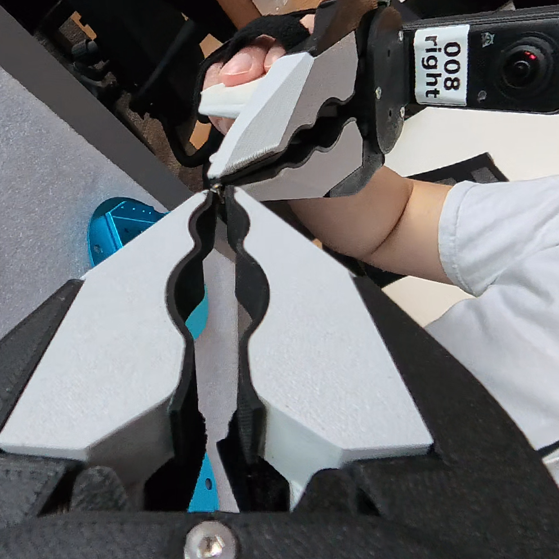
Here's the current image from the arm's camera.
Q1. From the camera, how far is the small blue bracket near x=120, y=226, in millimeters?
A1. 205

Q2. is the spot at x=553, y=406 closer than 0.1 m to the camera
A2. No

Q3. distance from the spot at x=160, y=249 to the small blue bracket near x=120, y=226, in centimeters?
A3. 11.6

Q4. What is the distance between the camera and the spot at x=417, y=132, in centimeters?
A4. 378.2

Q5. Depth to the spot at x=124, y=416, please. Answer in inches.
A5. 2.7

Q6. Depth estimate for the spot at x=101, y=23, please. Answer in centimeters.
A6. 90.5

